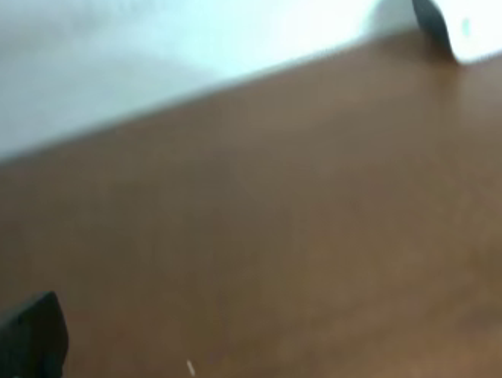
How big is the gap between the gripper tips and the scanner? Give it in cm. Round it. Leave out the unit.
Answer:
44
